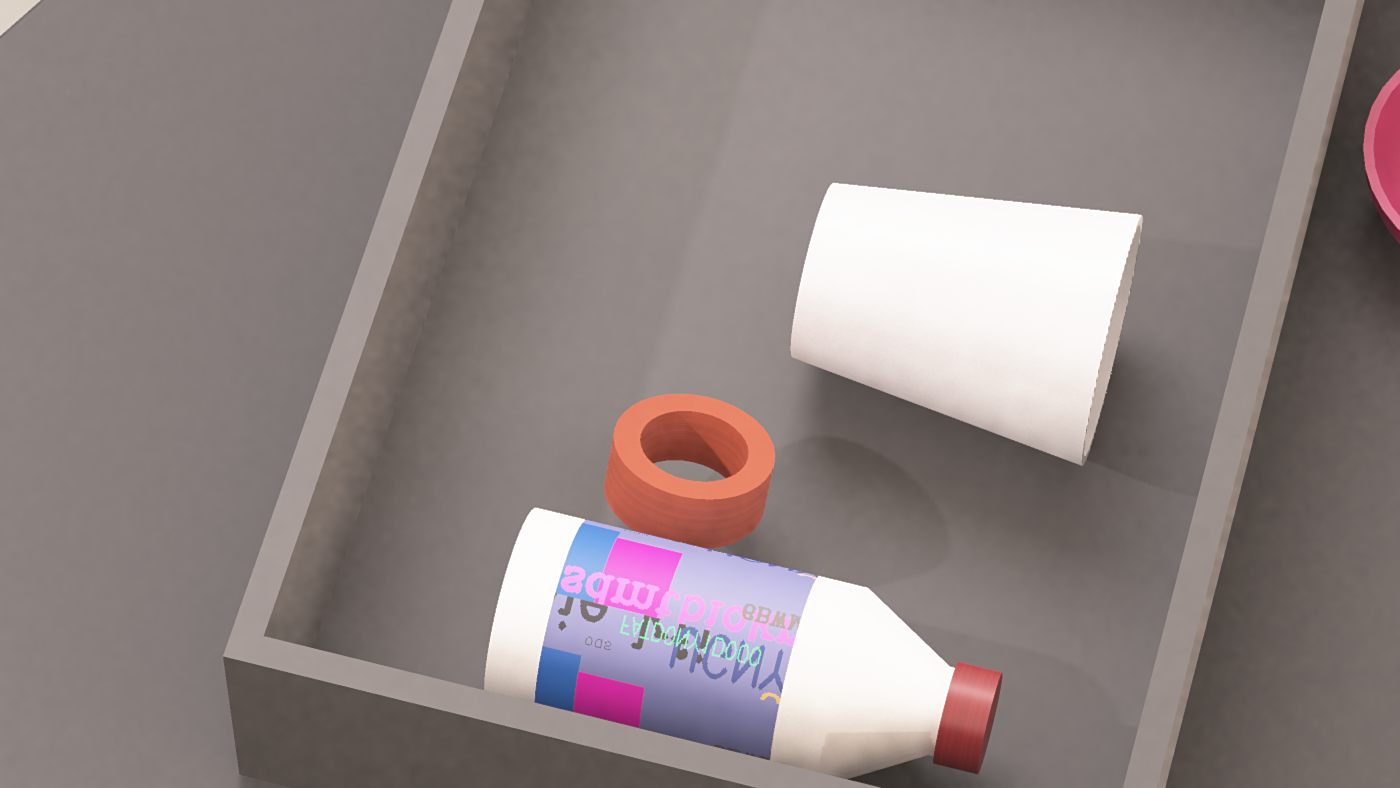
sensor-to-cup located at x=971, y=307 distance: 1.64 m
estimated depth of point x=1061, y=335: 1.63 m
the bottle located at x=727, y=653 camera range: 1.59 m
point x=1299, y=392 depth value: 1.71 m
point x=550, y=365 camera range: 1.71 m
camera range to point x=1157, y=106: 1.75 m
